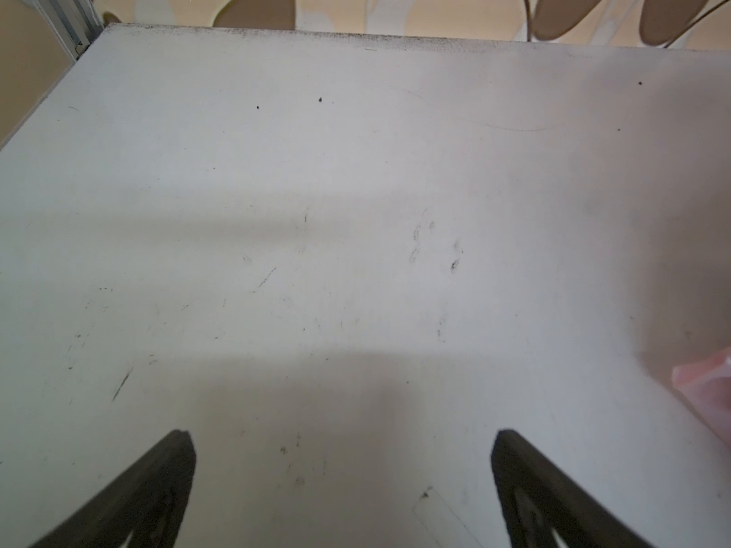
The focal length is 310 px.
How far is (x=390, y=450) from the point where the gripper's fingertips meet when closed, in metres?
0.050

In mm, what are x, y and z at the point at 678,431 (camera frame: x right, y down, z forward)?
(142, 67, 150)

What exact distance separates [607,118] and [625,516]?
28.1 centimetres

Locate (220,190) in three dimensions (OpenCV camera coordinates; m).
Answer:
(-0.099, -0.053, 0.201)

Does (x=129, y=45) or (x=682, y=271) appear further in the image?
(x=129, y=45)

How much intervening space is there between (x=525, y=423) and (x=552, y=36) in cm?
40.6

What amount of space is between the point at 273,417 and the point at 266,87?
0.258m

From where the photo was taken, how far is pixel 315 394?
0.144m

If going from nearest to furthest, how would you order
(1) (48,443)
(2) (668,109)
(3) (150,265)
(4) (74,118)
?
1. (1) (48,443)
2. (3) (150,265)
3. (4) (74,118)
4. (2) (668,109)

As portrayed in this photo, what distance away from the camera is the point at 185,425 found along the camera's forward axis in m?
0.132

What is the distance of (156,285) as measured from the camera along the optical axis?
0.533 feet

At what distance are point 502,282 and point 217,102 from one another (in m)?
0.258

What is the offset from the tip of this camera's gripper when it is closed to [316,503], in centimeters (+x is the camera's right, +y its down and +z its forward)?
(-1.3, 3.7, 3.0)

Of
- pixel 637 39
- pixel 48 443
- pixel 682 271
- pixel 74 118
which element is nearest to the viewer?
pixel 48 443

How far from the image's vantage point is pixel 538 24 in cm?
35.5

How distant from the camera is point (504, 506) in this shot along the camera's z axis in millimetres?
86

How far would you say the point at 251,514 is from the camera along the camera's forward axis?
4.70 inches

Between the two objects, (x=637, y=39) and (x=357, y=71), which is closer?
(x=357, y=71)

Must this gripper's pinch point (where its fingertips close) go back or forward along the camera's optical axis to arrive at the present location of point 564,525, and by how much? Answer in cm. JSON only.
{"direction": "back", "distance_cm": 3.3}

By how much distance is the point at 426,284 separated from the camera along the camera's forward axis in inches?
7.00

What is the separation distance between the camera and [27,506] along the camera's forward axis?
0.368 feet

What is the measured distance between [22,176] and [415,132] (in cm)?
28.5

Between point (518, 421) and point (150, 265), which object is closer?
point (518, 421)

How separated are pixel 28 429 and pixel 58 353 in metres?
0.032

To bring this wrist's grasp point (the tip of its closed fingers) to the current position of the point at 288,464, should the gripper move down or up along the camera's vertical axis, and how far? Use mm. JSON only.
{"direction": "down", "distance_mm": 26}

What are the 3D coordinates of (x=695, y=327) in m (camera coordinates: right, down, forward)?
(0.177, 0.027, 0.178)

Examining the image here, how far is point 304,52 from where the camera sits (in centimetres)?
30.6
